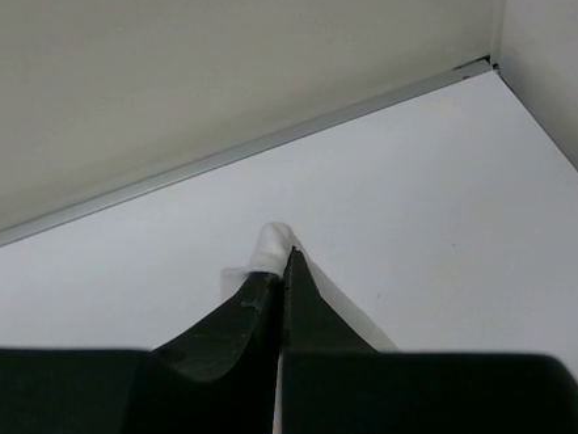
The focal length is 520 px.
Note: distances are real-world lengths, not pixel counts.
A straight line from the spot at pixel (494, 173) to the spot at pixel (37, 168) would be 528 mm long.
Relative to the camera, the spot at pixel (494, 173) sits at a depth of 551 mm.
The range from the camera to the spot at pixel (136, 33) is 512 mm.
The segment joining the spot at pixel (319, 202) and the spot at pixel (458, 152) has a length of 168 mm.
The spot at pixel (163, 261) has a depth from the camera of 589 mm.
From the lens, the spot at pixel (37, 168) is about 618 mm away.
